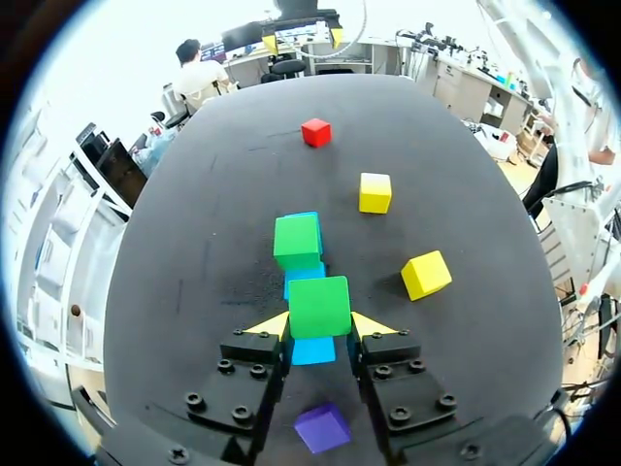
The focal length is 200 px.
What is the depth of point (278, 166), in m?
0.266
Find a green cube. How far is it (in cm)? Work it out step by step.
Location: (320, 313)
Opposite edges: (289, 310), (349, 305)
Apparent size = √((349 − 289)² + (310 − 305)²) = 60 px
Real size ≈ 3.0 cm
Distance = focal length × real size ÷ apparent size = 200 × 3.0 ÷ 60 = 10.0 cm
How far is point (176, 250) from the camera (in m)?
0.209
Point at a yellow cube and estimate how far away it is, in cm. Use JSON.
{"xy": [425, 274], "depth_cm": 14.6}
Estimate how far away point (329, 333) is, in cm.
9.5
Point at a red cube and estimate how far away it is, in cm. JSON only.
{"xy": [315, 130], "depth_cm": 25.5}
